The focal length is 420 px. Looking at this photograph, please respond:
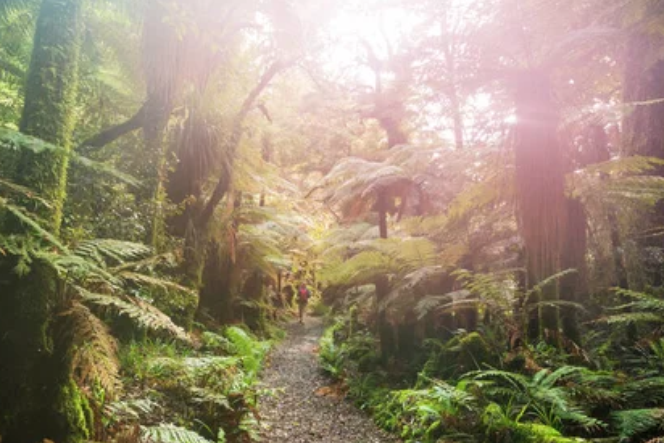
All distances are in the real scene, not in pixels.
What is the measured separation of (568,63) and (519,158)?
1.39 meters

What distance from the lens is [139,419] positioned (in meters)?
4.02

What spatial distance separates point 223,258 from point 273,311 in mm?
5909

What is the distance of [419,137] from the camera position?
13690 mm

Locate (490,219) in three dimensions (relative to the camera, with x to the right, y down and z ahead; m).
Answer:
(2.74, -0.06, 7.56)

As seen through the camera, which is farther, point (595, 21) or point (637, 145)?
point (637, 145)

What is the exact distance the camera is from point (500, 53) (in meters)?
5.58

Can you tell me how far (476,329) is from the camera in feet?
24.7

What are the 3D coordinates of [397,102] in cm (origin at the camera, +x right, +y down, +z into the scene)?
(164, -308, 1070)

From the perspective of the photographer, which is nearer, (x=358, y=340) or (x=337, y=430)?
(x=337, y=430)

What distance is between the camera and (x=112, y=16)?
232 inches

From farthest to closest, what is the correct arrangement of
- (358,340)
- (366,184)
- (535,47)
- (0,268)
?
1. (358,340)
2. (366,184)
3. (535,47)
4. (0,268)

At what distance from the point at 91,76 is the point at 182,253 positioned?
398 centimetres

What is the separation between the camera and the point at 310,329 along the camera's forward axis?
57.5ft

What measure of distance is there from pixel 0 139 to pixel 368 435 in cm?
561

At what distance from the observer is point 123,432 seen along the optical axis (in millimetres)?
3228

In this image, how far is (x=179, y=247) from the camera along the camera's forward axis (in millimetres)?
7957

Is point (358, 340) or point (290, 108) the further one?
point (290, 108)

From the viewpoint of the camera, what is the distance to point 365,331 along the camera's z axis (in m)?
12.3

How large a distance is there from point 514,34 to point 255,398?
615 centimetres

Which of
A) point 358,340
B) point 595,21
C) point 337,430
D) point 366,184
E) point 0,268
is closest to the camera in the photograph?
point 0,268

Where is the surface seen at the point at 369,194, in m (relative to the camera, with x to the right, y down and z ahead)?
(0.78, -0.62, 9.08)

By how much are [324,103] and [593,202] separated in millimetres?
8236
